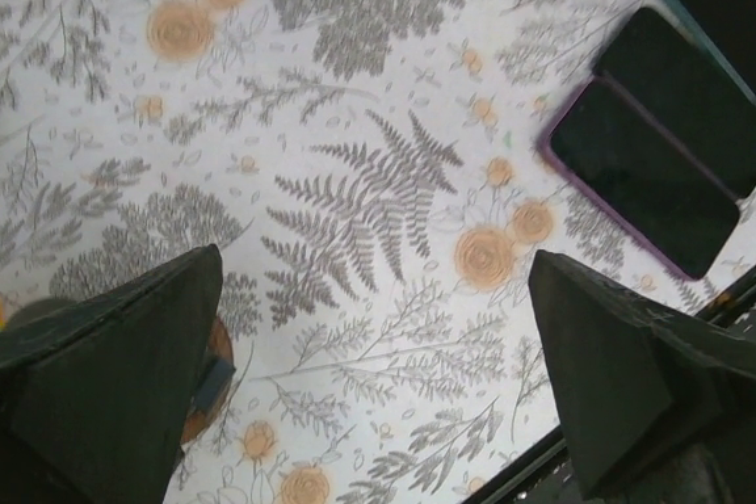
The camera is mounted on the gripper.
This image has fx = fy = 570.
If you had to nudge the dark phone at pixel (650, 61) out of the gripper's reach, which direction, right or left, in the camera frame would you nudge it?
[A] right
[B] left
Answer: A
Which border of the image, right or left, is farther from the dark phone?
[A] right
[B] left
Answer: B
